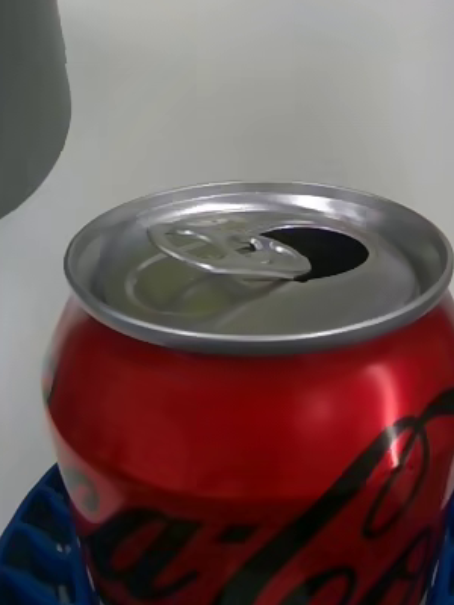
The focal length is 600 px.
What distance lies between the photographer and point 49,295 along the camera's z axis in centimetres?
30.6

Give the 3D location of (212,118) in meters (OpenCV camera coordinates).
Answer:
(-0.008, -0.107, 0.339)

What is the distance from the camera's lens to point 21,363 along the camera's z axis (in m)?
0.30

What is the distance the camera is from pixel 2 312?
303 millimetres

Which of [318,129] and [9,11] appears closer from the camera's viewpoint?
[9,11]

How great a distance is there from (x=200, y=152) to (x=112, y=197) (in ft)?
0.18

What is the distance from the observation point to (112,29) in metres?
0.35

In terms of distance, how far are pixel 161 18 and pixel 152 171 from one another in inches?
4.17

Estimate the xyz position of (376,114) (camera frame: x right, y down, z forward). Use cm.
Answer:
(9.0, -11.4, 34.7)

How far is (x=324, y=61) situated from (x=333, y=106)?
0.109 feet

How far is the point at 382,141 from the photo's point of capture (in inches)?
13.45

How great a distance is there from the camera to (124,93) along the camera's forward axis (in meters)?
0.34

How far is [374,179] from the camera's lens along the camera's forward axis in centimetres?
33.5

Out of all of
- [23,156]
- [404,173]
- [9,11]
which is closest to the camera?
[9,11]

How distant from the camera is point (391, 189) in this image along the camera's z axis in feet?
1.09

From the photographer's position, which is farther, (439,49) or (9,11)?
(439,49)

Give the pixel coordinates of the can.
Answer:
[262,462]

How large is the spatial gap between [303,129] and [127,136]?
0.10 m
